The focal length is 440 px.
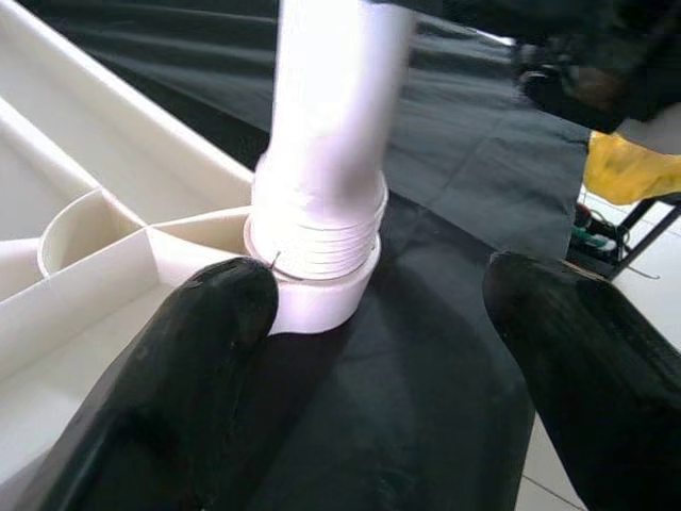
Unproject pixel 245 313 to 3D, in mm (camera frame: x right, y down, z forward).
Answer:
(-19, 11, 82)

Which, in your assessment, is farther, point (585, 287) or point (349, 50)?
point (349, 50)

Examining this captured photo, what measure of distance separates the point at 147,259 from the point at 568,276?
142 mm

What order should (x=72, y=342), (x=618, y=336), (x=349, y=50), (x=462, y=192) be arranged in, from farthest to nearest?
(x=462, y=192) → (x=72, y=342) → (x=349, y=50) → (x=618, y=336)

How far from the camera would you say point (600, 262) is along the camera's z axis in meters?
0.976

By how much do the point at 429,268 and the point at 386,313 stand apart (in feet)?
0.140

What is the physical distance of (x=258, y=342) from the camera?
0.298 ft

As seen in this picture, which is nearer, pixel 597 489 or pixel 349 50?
pixel 597 489

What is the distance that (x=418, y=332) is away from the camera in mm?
204

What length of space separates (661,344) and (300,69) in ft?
0.351

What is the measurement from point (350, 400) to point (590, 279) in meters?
0.122

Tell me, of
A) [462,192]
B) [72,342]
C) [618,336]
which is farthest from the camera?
[462,192]

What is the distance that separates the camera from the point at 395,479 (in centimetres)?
15.8

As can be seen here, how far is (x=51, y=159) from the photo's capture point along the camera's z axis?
20.2 centimetres

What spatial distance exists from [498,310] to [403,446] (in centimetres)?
9.7

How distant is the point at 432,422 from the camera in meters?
0.176

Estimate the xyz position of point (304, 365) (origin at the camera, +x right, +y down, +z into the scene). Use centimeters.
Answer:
(-1.7, 4.6, 18.5)

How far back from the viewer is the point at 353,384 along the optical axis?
0.182 metres

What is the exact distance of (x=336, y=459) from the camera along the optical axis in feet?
0.531

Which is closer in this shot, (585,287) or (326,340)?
(585,287)

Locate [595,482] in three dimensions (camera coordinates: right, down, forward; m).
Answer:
(0.038, 0.034, 0.065)

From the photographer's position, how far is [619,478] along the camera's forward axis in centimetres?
6.2

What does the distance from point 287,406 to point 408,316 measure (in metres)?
0.072
